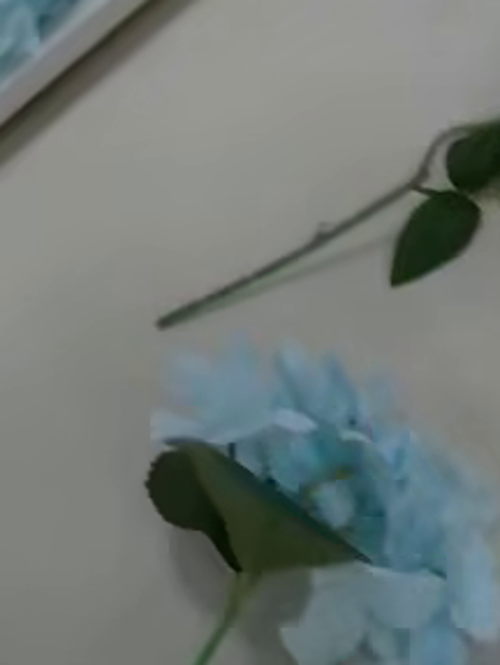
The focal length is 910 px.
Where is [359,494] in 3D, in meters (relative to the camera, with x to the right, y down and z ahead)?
(0.043, 0.063, 0.352)

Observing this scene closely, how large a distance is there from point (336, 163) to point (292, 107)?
6.9 cm

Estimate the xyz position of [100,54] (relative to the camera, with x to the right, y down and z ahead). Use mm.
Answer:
(-119, -220, 740)

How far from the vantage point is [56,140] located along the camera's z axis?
703 millimetres

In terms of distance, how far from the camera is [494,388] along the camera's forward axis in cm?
41.5

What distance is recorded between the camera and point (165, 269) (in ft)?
1.841

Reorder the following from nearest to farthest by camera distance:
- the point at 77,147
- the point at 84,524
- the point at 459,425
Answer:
1. the point at 459,425
2. the point at 84,524
3. the point at 77,147

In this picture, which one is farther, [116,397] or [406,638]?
[116,397]

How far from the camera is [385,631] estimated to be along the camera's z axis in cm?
33.7

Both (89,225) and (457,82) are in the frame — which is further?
(89,225)

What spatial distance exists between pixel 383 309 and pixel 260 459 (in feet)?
0.457

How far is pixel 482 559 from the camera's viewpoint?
35.8 cm

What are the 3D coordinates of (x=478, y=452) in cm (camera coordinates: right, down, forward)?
(10.0, 5.3, 40.2)

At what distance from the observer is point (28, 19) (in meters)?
0.734

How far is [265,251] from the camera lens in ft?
1.742

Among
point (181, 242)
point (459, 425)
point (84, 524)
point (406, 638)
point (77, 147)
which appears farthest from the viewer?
point (77, 147)

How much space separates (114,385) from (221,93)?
230mm

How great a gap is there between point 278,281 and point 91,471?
0.148m

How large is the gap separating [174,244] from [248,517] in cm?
26.3

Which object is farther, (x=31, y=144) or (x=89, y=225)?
(x=31, y=144)

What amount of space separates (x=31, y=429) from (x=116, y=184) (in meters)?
0.190

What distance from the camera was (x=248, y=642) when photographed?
397 mm

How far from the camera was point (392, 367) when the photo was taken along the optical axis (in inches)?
17.59
